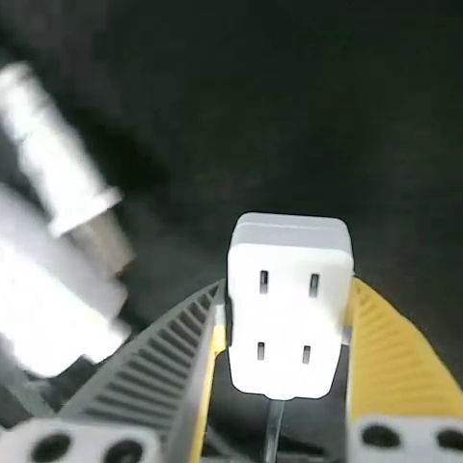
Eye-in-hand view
Quick check: width of the white outlet block, in m? Leave out the unit. 0.030
Camera-to-white outlet block range, in m? Leave out the unit. 0.105
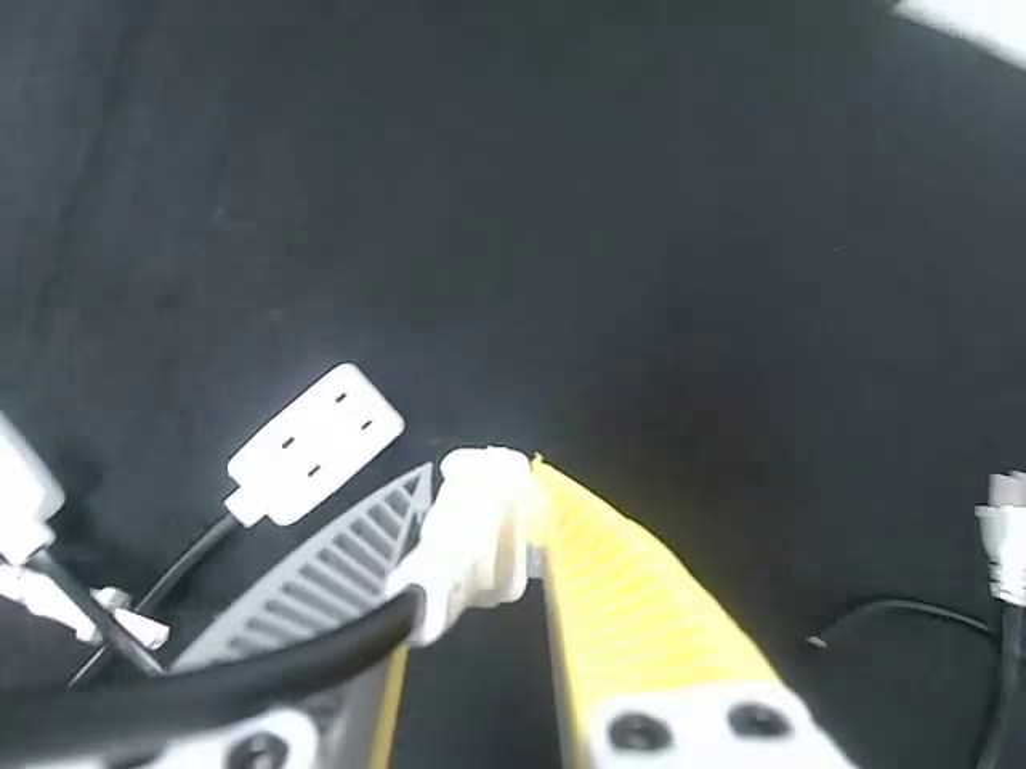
Quick check: width of the white outlet socket, in m? Leave out the unit. 0.032
Camera-to-white two-prong plug range, in m? Leave out the unit. 0.111
